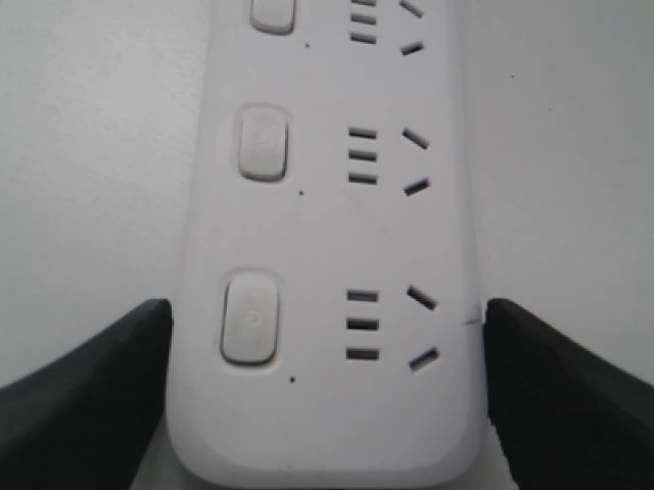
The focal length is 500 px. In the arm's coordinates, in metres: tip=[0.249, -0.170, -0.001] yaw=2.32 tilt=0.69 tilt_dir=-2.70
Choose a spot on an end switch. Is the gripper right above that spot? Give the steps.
End switch: pixel (250, 317)
Where the gripper would land: (332, 356)
Error right in the image ≈ -0.022 m
Error up in the image ≈ 0.008 m
Image right, in the arm's axes = (cos(yaw), sin(yaw)) = (cos(2.32), sin(2.32)) = (-0.681, 0.732)
Image up, in the arm's axes = (-sin(yaw), cos(yaw)) = (-0.732, -0.681)
Move = error right · image right + error up · image up = -0.022 · (-0.681, 0.732) + 0.008 · (-0.732, -0.681) = (0.009, -0.022) m
Goal = tip + move = (0.249, -0.170) + (0.009, -0.022) = (0.258, -0.192) m
Distance to move = √(0.009² + (-0.022)²) = 0.024 m
Lined up (within 0.02 m)? 0.024 ≥ 0.02, so no
